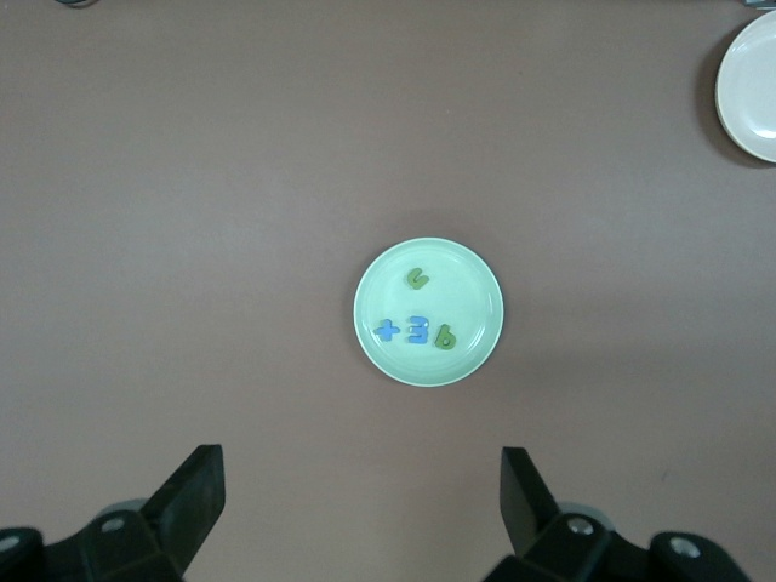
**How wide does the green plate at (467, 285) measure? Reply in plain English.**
Probably around 201 millimetres.

